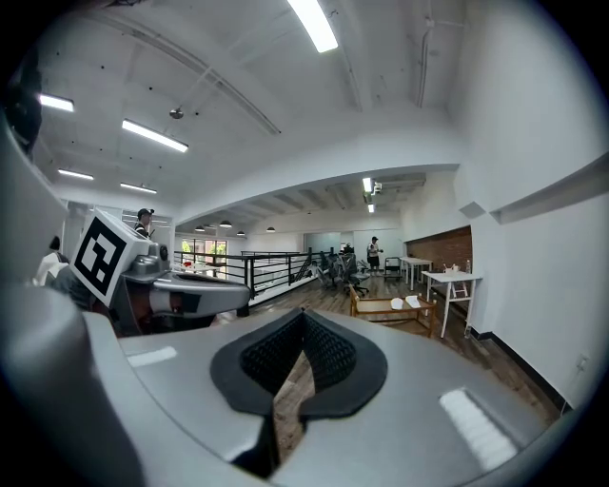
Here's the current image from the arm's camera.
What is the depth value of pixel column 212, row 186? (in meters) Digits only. 3.453
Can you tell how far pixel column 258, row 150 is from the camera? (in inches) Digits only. 105.2
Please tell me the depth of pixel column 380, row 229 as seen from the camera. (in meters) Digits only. 5.610
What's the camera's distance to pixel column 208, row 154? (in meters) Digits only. 3.053
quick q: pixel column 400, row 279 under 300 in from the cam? yes
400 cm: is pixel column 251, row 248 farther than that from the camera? yes
